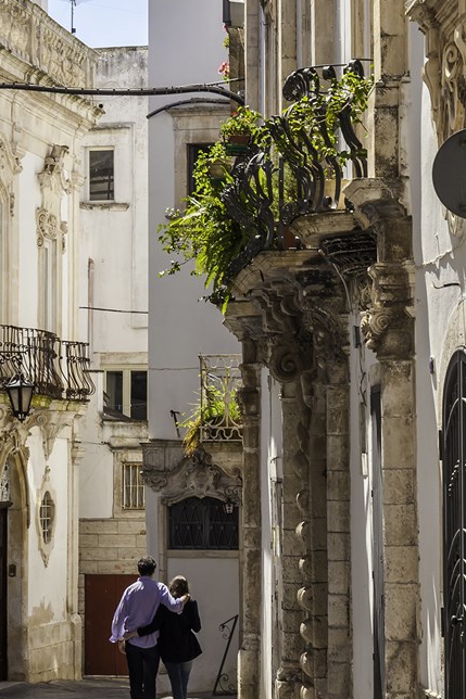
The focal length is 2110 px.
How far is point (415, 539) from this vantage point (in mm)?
12312

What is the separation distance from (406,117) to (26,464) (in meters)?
23.2

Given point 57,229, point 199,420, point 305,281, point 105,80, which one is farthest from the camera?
point 105,80

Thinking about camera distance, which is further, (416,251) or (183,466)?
(183,466)

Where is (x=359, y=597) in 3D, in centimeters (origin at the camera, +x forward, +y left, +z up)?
(1509, -89, -176)

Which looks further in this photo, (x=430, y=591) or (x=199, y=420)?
(x=199, y=420)

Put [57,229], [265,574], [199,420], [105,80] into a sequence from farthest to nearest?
1. [105,80]
2. [57,229]
3. [199,420]
4. [265,574]

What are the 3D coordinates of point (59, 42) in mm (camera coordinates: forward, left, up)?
(37849, 3130, 5529)

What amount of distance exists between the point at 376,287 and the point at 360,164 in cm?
114

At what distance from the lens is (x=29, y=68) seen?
35486 millimetres

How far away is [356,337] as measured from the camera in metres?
15.1

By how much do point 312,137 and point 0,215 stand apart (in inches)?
819

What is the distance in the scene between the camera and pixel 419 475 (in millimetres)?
12216

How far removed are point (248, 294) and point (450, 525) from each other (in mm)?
6632

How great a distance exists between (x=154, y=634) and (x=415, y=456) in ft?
24.9

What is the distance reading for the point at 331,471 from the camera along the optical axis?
15793 millimetres

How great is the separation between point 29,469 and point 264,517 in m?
13.0

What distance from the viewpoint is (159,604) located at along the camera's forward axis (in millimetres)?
19343

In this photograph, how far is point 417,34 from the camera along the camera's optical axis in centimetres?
1221

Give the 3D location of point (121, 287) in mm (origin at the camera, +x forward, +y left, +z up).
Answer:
(45836, 2432, 1357)

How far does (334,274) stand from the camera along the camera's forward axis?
50.1 ft

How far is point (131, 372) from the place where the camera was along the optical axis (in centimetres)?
4493

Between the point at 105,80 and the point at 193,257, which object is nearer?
the point at 193,257
